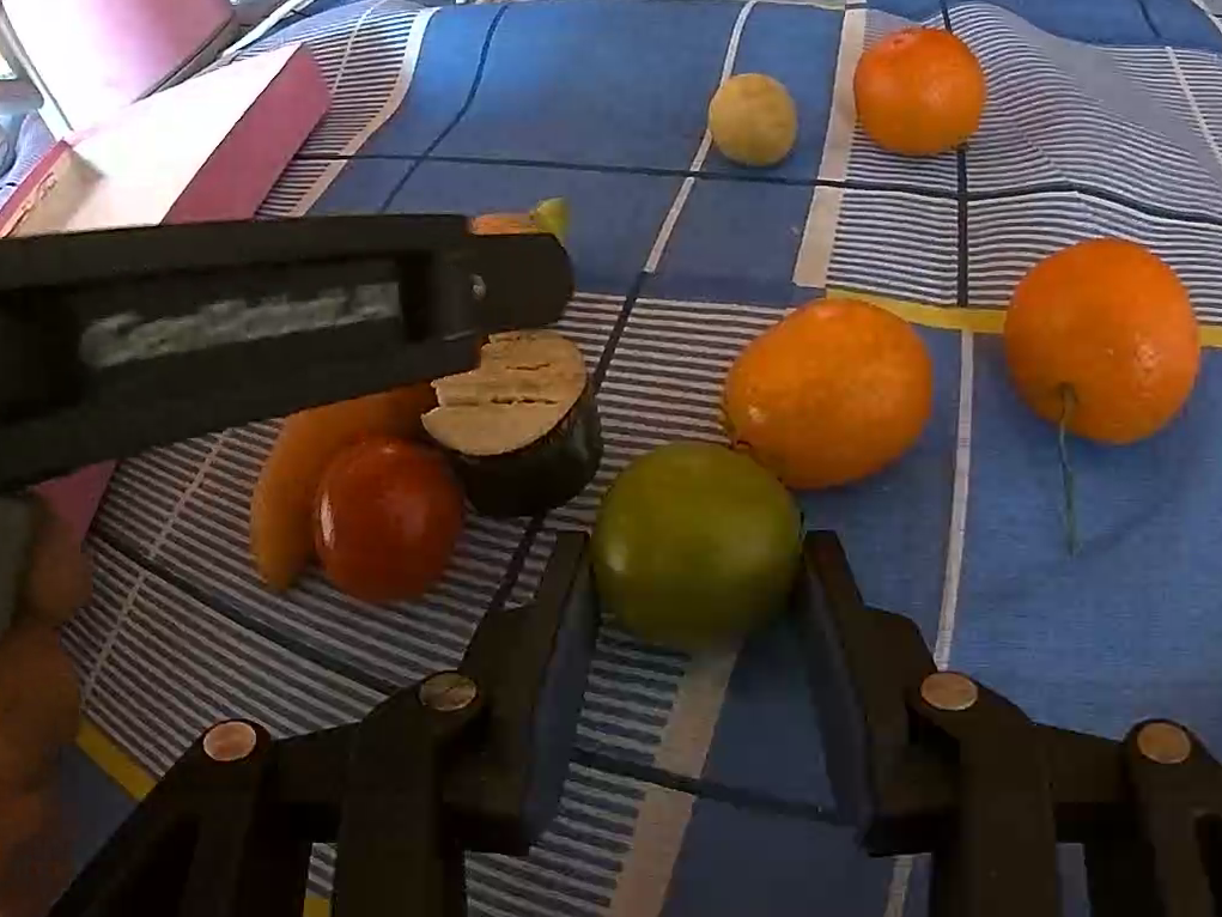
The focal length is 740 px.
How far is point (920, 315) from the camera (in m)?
0.164
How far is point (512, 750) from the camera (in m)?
0.073
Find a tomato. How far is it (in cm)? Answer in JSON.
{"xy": [388, 510], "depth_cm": 12.0}
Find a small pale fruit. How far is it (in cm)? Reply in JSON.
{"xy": [754, 115], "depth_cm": 19.8}
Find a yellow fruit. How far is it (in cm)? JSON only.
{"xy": [308, 439], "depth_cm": 13.3}
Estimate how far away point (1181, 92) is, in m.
0.211
